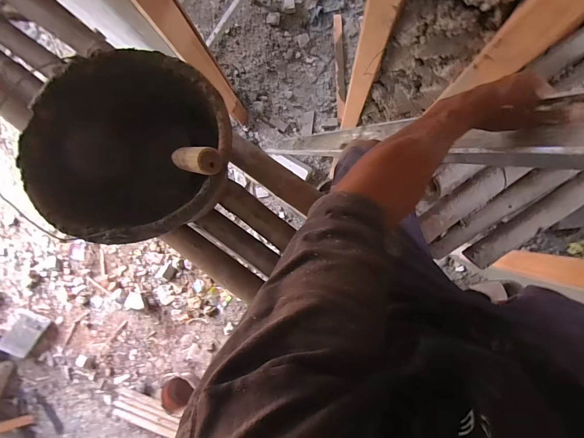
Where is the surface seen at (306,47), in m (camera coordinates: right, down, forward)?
(0.107, -1.246, 2.324)

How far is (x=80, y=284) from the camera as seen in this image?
2380 mm

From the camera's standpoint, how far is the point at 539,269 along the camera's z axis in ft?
4.306

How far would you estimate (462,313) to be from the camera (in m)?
0.435

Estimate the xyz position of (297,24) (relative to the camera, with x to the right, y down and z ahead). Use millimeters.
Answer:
(43, -1403, 2317)

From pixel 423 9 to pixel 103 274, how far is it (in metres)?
2.606

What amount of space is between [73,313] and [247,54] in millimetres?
2308

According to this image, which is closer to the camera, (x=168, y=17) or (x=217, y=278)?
(x=217, y=278)

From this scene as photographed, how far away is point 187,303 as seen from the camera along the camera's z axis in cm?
237.7

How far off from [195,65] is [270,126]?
35.89 inches

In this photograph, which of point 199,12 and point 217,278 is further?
point 199,12

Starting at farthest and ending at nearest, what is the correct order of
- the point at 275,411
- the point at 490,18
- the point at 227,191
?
1. the point at 227,191
2. the point at 490,18
3. the point at 275,411

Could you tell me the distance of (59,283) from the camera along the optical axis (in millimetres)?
2344

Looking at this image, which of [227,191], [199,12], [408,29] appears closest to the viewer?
[408,29]

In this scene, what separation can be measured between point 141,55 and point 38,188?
9.25 inches

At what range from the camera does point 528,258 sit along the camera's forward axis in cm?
135.5

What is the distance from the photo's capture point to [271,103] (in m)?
2.329

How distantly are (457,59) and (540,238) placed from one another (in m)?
2.168

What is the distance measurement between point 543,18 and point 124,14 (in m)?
1.468

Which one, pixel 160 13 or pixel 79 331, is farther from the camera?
pixel 79 331

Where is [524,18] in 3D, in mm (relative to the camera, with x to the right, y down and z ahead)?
(249, -215, 344)

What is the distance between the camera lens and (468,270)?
211.8cm

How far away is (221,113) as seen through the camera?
1.394 ft
